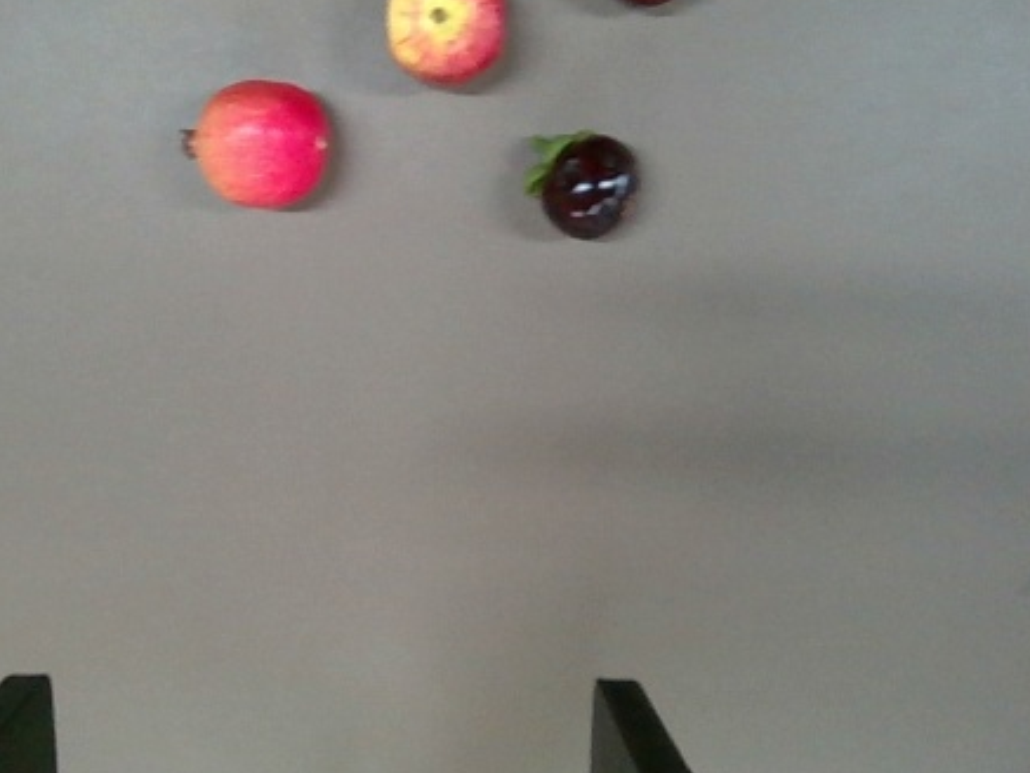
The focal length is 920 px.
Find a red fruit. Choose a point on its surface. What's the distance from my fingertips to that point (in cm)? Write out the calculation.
Where the fingertips would meet: pixel (322, 725), depth ≈ 16.4 cm
Red fruit: pixel (260, 140), depth ≈ 52.4 cm
Forward = object depth − fingertip depth = 52.4 − 16.4 = 36.0 cm
Right of the fingertips ≈ -5.8 cm
Down from the fingertips ≈ -20.0 cm
Distance = √(forward² + right² + down²) = √(36.0² + (-5.8)² + (-20.0)²) = 41.6 cm
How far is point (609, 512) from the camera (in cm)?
62.4
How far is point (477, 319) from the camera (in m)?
0.601
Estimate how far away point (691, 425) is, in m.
0.604
